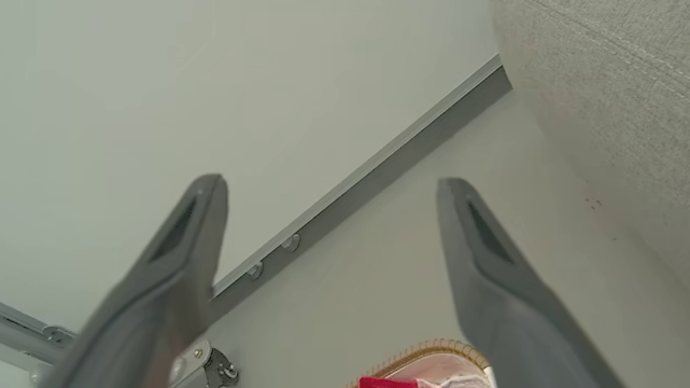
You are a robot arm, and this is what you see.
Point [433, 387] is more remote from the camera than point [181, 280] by 43.8 centimetres.
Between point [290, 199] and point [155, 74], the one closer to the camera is point [155, 74].
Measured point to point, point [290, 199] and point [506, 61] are 49.3 centimetres apart.
